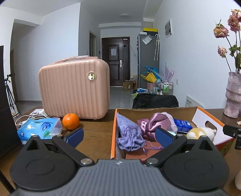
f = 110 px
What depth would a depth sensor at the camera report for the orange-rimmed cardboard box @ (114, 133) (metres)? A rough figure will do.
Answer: Looks like 0.24 m.
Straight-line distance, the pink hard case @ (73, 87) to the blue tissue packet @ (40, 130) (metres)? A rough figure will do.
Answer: That's roughly 0.20 m.
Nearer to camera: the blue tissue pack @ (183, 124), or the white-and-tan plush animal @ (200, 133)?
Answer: The closer one is the white-and-tan plush animal.
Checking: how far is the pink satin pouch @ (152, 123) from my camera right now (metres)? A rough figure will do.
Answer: It's 0.28 m away.
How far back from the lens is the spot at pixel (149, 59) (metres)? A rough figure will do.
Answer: I'd say 2.72 m.
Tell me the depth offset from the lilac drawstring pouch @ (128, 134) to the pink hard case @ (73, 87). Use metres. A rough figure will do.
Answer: Estimated 0.16 m.
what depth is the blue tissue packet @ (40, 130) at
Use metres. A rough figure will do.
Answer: 0.26 m or so.
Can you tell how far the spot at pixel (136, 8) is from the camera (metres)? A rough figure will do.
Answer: Depth: 2.39 m.
